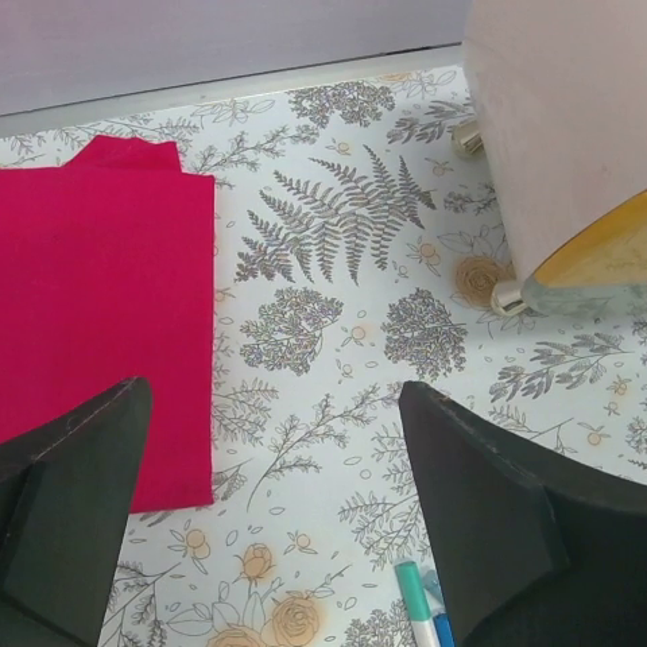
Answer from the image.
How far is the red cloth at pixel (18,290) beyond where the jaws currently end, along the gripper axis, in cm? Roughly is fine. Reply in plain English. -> The gripper's remaining advance to be level with the red cloth at pixel (18,290) is 14 centimeters.
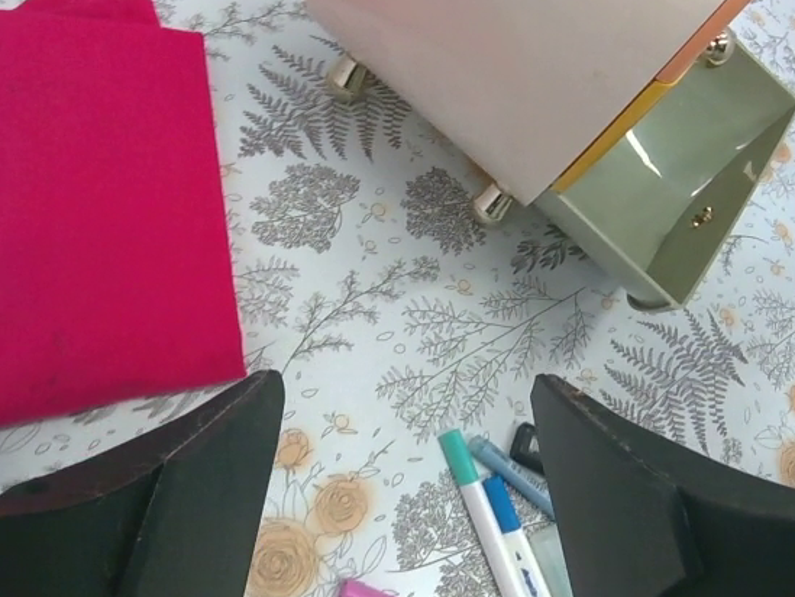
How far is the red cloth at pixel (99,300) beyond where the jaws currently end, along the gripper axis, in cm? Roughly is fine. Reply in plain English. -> The gripper's remaining advance to be level with the red cloth at pixel (99,300) is 10 centimeters.
